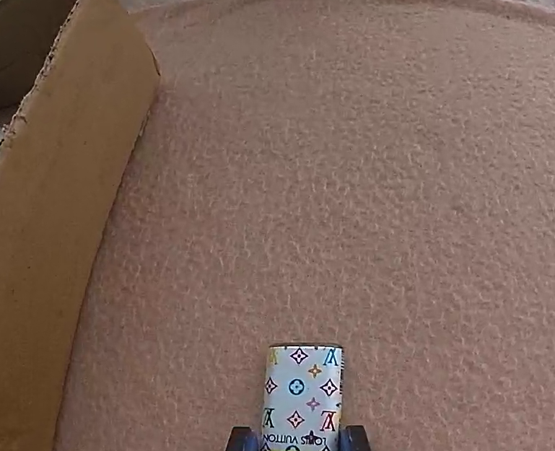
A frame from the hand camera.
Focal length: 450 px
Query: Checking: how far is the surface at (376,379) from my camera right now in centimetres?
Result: 11.9
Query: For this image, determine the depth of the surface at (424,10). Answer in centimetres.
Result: 18.3
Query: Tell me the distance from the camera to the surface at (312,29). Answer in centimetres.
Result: 18.9
